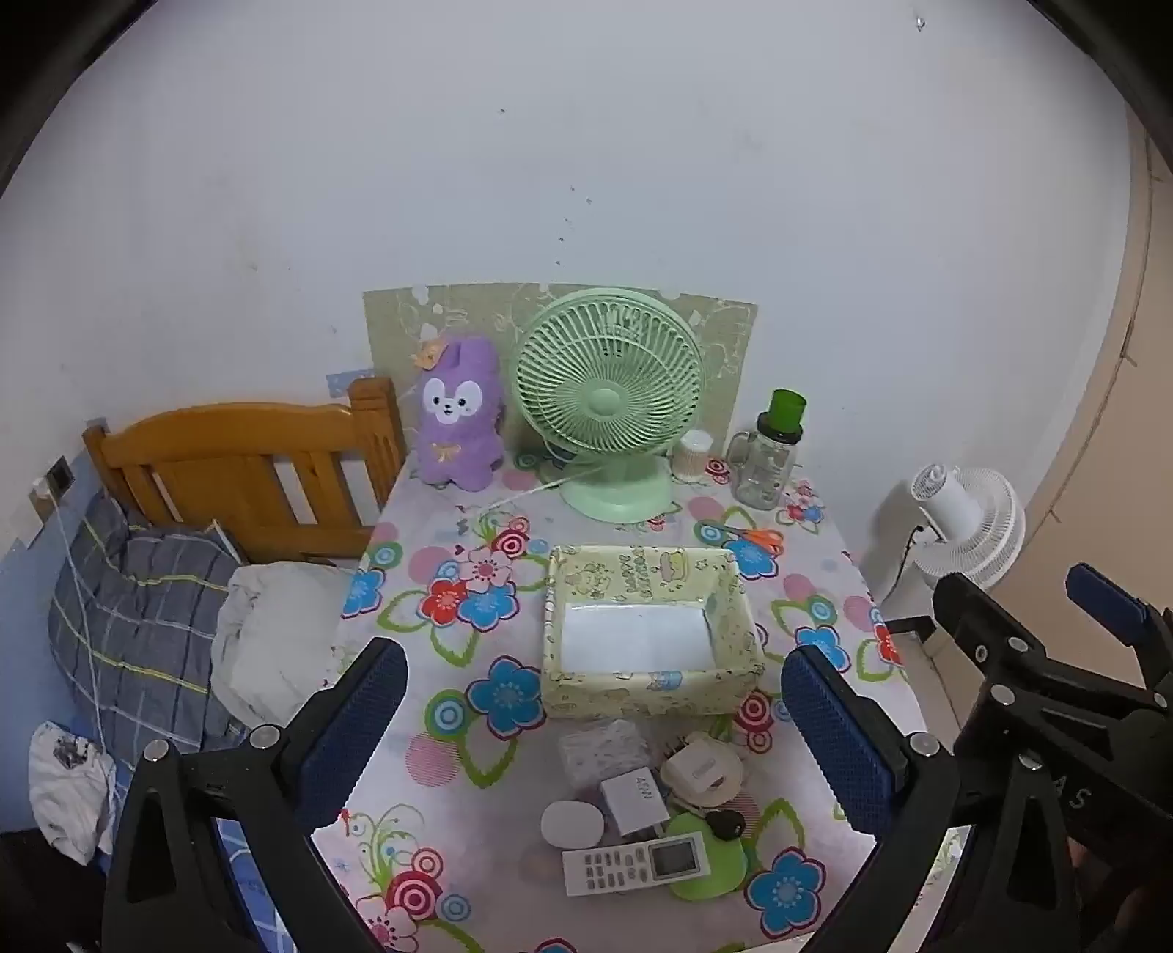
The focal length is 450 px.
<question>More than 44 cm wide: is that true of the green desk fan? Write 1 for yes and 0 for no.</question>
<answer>0</answer>
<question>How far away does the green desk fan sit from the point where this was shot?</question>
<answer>44.0 cm</answer>
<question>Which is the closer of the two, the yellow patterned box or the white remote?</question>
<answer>the white remote</answer>
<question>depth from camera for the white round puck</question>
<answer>33.2 cm</answer>
